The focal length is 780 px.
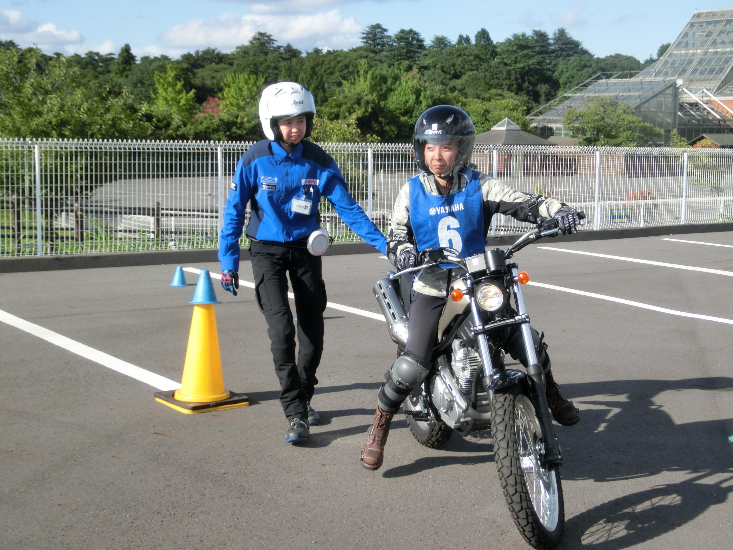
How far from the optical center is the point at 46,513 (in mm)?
3562

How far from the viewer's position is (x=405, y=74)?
75125 millimetres

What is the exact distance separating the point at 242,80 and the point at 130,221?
6254 cm

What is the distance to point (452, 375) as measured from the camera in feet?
12.3

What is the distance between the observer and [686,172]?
19031mm

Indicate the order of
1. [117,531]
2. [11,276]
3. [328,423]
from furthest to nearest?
[11,276], [328,423], [117,531]

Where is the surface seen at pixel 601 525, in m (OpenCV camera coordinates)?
(1.06, 1.13, 3.51)

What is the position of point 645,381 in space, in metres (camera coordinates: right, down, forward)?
(2.11, 0.81, 5.88)

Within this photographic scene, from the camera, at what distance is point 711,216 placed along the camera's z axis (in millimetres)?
19641

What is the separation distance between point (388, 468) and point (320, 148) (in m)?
1.99

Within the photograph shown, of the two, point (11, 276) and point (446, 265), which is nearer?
point (446, 265)

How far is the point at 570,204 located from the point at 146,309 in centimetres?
1094

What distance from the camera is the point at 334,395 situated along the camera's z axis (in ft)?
18.2

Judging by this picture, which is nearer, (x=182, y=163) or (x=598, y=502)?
(x=598, y=502)

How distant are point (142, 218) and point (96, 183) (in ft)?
3.34

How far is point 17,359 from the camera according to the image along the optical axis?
251 inches

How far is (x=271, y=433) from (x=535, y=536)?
79.7 inches

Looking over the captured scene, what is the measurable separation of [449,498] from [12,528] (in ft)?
6.54

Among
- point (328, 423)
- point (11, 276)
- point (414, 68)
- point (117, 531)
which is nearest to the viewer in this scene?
point (117, 531)

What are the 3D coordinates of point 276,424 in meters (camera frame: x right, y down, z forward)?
(-0.56, 0.94, 4.89)

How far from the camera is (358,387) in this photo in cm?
575

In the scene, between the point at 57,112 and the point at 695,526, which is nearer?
the point at 695,526

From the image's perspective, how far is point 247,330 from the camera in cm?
768
